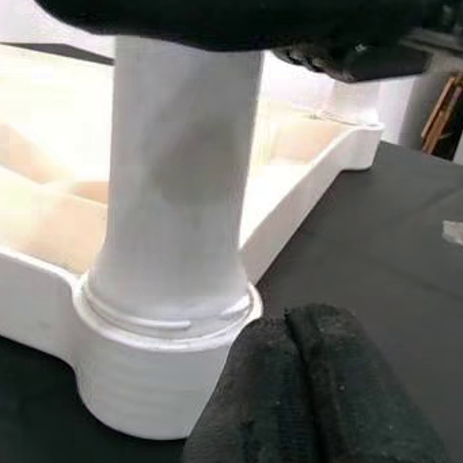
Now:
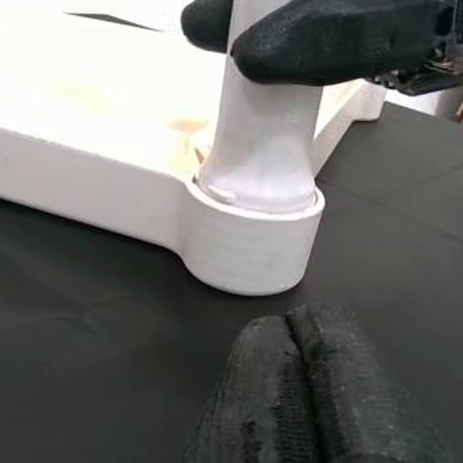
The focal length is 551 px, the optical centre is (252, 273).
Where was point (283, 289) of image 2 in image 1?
hidden
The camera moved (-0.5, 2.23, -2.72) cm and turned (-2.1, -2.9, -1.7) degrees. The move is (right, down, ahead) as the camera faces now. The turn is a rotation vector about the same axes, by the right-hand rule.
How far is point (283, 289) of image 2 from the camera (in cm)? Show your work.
Match in image 1: hidden, so can't triangulate
Depth ≈ 24.9 cm
